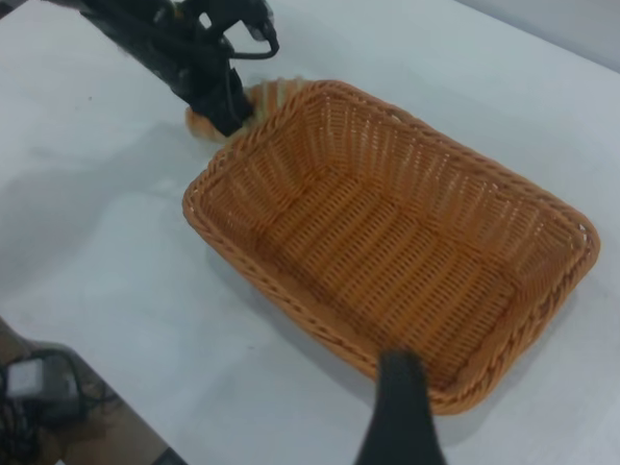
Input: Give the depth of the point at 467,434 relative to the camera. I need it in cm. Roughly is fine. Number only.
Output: 50
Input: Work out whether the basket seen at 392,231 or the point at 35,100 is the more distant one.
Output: point at 35,100
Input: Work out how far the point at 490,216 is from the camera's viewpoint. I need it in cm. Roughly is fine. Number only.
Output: 53
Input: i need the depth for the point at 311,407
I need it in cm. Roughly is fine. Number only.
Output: 52
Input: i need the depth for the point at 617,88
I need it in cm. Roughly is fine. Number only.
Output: 66
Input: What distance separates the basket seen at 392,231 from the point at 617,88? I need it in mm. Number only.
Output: 290
